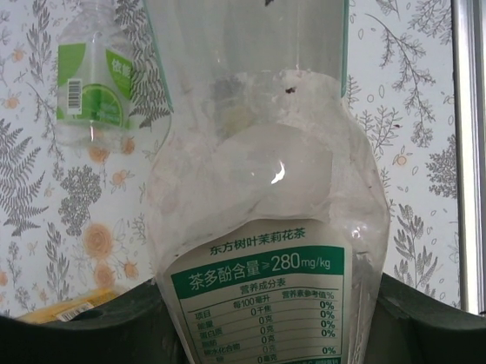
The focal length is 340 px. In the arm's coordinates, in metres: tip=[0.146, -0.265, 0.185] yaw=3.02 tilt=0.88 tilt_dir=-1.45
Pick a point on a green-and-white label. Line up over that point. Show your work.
Green-and-white label: pixel (263, 291)
Going straight down, the gripper lands at: (334, 224)
Offset right in the picture ~ 0.017 m (measured parallel to the ground, though from here the point appears left of the landing spot)
Offset up in the picture ~ 0.001 m
Picture right, in the arm's axes = (cos(yaw), sin(yaw)) = (cos(3.02), sin(3.02)) = (-0.993, 0.121)
Picture up, in the arm's axes = (-sin(yaw), cos(yaw)) = (-0.121, -0.993)
Move = offset right * picture right + offset up * picture up = 0.017 * (-0.993, 0.121) + 0.001 * (-0.121, -0.993) = (-0.017, 0.001) m
Goal = tip + move = (0.146, -0.265) + (-0.017, 0.001) = (0.129, -0.264) m
Distance to move = sqrt((-0.017)**2 + 0.001**2) = 0.017 m
Lined up before moving (within 0.02 m)? 0.017 < 0.02, so yes
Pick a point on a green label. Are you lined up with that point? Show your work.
Green label: pixel (306, 260)
Going straight down, the gripper lands at: (334, 224)
Offset right in the picture ~ 0.027 m (measured parallel to the ground, though from here the point appears left of the landing spot)
Offset up in the picture ~ 0.008 m (measured parallel to the ground, though from here the point appears below the landing spot)
Picture right, in the arm's axes = (cos(yaw), sin(yaw)) = (cos(3.02), sin(3.02)) = (-0.993, 0.121)
Picture up, in the arm's axes = (-sin(yaw), cos(yaw)) = (-0.121, -0.993)
Move = offset right * picture right + offset up * picture up = 0.027 * (-0.993, 0.121) + 0.008 * (-0.121, -0.993) = (-0.028, -0.005) m
Goal = tip + move = (0.146, -0.265) + (-0.028, -0.005) = (0.118, -0.270) m
Distance to move = sqrt((-0.028)**2 + (-0.005)**2) = 0.028 m
Lined up (within 0.02 m)? 0.028 >= 0.02, so no
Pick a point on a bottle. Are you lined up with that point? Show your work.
Bottle: pixel (96, 69)
Going straight down, the gripper lands at: (334, 224)
Offset right in the picture ~ -0.219 m
Offset up in the picture ~ 0.151 m
Picture right, in the arm's axes = (cos(yaw), sin(yaw)) = (cos(3.02), sin(3.02)) = (-0.993, 0.121)
Picture up, in the arm's axes = (-sin(yaw), cos(yaw)) = (-0.121, -0.993)
Move = offset right * picture right + offset up * picture up = -0.219 * (-0.993, 0.121) + 0.151 * (-0.121, -0.993) = (0.199, -0.176) m
Goal = tip + move = (0.146, -0.265) + (0.199, -0.176) = (0.345, -0.441) m
Distance to move = sqrt(0.199**2 + (-0.176)**2) = 0.266 m
Lined up (within 0.02 m)? 0.266 >= 0.02, so no
